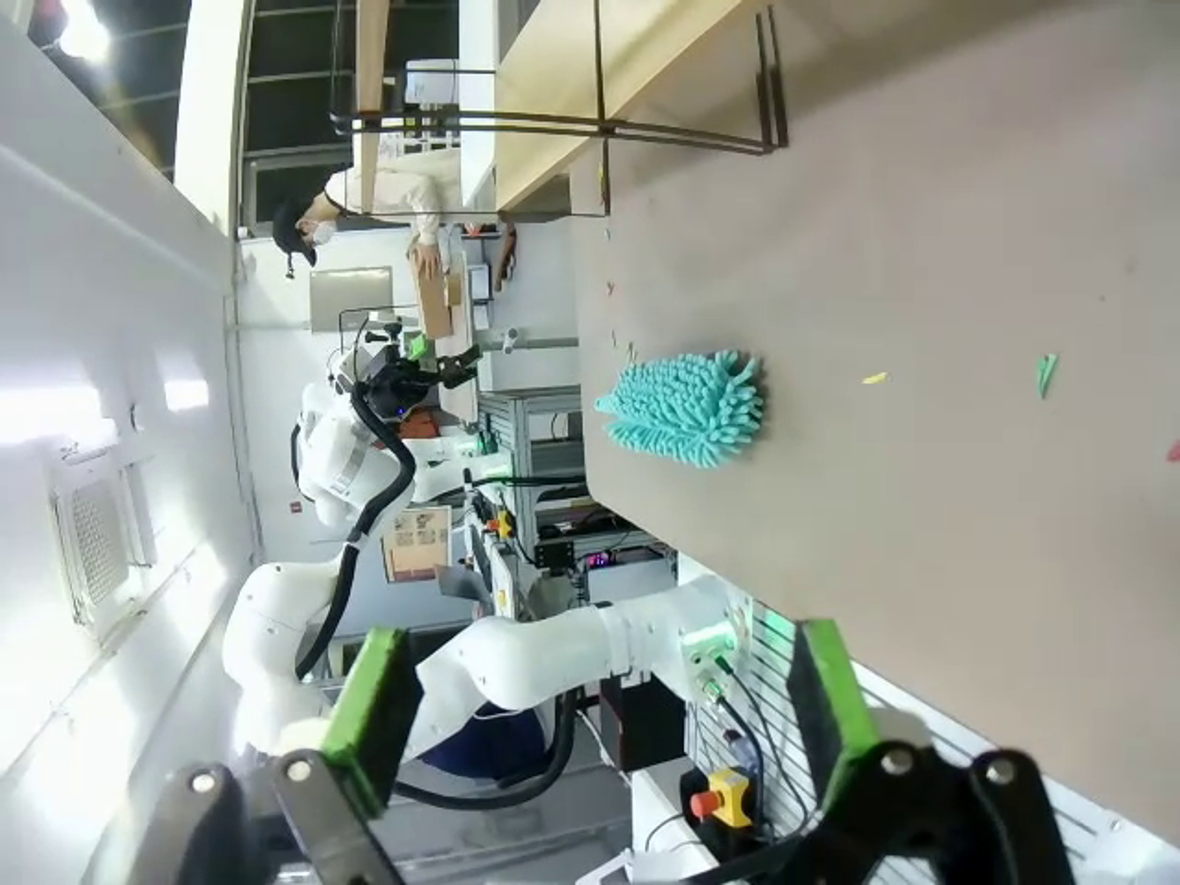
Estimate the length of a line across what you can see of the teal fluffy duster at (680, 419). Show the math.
Physical size ≈ 10.7 cm
Edges: (675, 359), (684, 462)
Apparent size = √((684 − 675)² + (462 − 359)²) = 103 px
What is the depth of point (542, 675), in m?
0.883
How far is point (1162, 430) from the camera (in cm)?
23.9
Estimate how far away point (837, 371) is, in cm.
48.9
